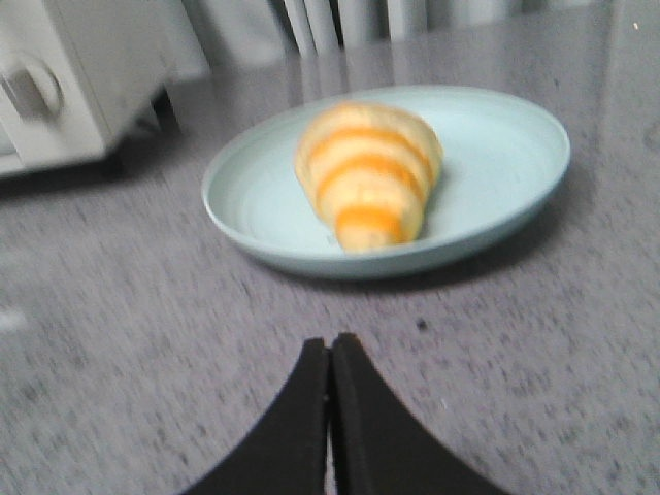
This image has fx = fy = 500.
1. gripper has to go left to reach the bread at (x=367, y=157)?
No.
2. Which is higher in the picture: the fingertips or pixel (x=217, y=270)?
Pixel (x=217, y=270).
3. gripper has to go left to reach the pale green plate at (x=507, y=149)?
No.
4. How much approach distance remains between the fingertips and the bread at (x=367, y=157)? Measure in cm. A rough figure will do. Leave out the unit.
15
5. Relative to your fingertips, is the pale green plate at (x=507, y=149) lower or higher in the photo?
Higher.
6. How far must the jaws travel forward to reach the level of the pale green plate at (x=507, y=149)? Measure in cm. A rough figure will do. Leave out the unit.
21
